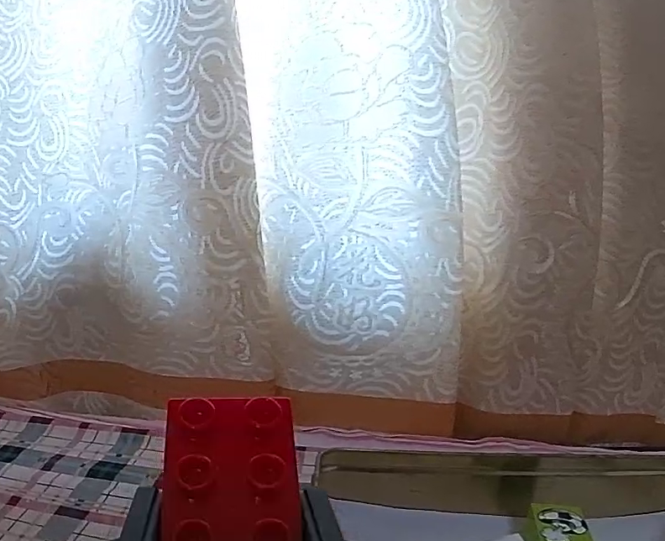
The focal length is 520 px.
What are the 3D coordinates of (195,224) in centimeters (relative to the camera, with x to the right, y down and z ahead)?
(-9.5, -3.4, 35.4)

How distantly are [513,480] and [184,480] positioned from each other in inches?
9.25

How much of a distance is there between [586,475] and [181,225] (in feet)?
1.042

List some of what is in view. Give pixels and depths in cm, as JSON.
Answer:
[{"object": "green block", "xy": [562, 535], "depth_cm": 21.4}, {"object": "red brick", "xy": [232, 531], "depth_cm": 9.4}]

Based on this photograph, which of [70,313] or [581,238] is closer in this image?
[581,238]

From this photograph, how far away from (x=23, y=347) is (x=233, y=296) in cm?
19.9

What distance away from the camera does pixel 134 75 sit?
0.347 metres

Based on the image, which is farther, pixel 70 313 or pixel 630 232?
pixel 70 313

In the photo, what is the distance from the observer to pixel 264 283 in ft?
1.230

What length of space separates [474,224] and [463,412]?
147 mm

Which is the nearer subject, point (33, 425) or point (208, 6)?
point (208, 6)

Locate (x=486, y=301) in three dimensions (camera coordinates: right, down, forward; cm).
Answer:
(11.7, 1.9, 37.9)

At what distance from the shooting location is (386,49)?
329 millimetres

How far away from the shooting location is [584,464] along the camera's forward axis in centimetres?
27.5

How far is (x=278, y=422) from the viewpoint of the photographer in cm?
11.6

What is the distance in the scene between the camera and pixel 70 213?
396mm

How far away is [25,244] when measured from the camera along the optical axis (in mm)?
374

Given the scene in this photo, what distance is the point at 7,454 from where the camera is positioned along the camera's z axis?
0.986 ft
